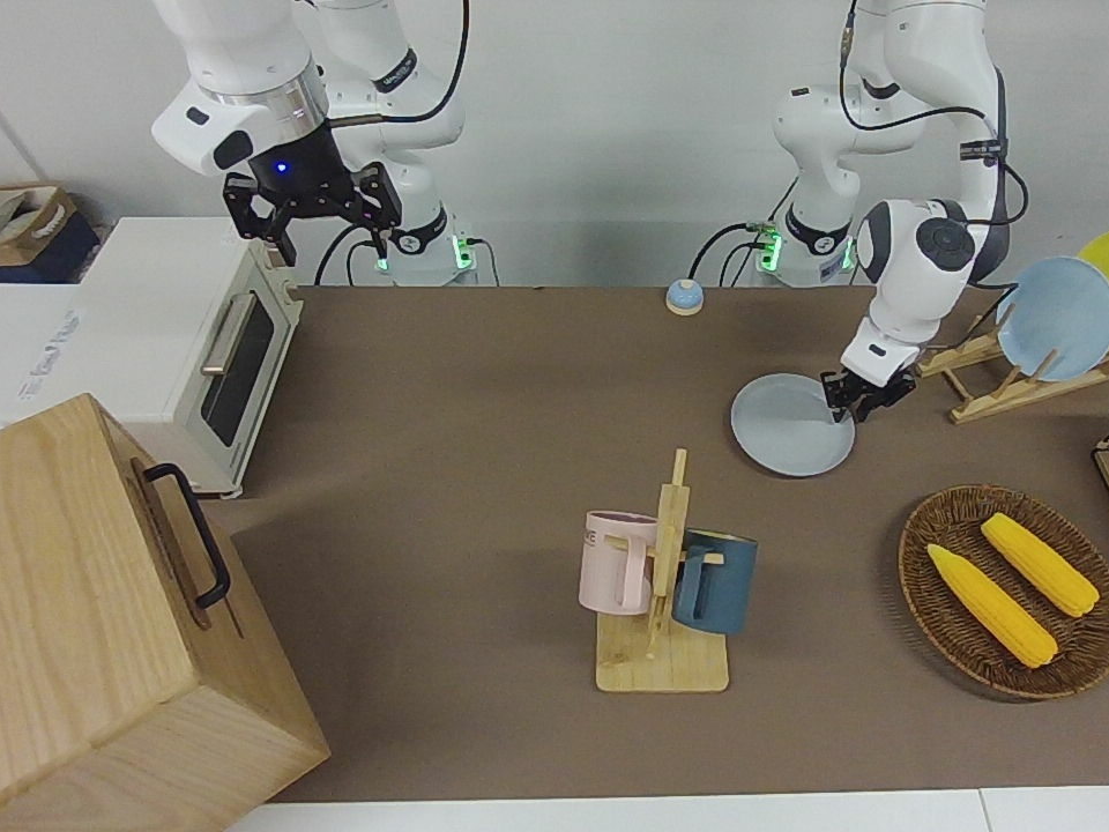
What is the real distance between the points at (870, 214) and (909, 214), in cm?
5.4
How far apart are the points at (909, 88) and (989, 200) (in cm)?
16.9
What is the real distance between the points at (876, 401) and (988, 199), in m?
0.305
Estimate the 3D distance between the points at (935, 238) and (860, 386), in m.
0.257
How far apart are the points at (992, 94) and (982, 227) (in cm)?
15.3
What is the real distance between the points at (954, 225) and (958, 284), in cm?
6.7
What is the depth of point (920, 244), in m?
0.797
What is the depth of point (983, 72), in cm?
82.7
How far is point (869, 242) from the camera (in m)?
0.884
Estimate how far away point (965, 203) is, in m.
0.890
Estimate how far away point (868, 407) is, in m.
1.062
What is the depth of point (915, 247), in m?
0.802
